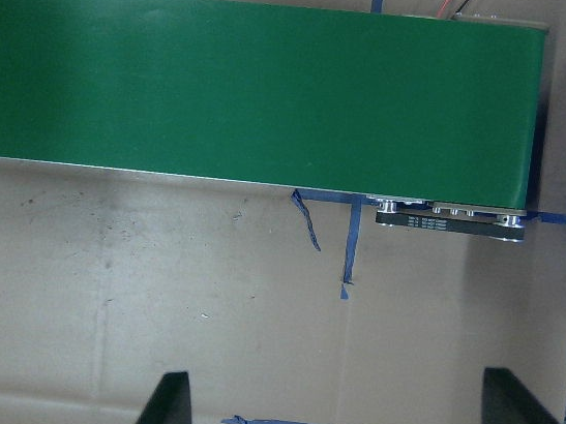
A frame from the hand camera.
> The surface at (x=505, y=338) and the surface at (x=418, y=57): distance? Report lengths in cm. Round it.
Just about 29 cm.
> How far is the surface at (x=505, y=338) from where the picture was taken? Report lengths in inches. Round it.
I'd estimate 19 in.
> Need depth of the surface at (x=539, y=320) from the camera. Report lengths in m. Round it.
The surface at (x=539, y=320) sits about 0.47 m away.
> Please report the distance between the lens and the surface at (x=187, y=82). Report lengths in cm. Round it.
It's 41 cm away.
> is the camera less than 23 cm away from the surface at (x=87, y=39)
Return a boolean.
False
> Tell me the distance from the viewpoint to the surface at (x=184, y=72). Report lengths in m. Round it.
Around 0.41 m.
